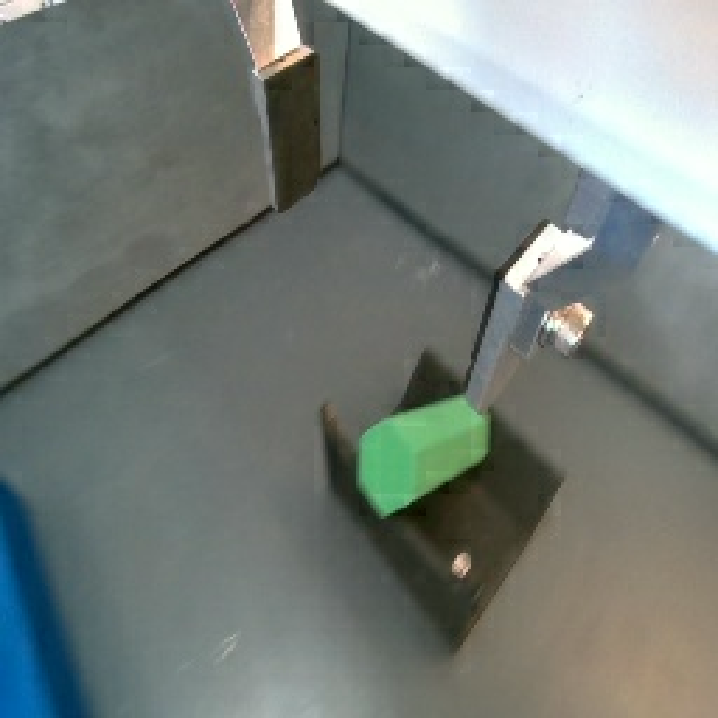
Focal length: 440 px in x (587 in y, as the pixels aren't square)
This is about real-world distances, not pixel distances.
- est. distance pixel (158, 601) to pixel (579, 649): 26.9 cm.
- pixel (542, 158) farther than pixel (565, 318) by: 29.8 cm.
- greater camera distance (pixel (483, 206), pixel (579, 649)): Pixel (483, 206).
- farther of pixel (49, 332) and pixel (158, 601): Pixel (49, 332).
- camera depth of pixel (413, 245): 46.4 cm.
- spatial distance pixel (542, 158) to pixel (483, 206): 6.0 cm.
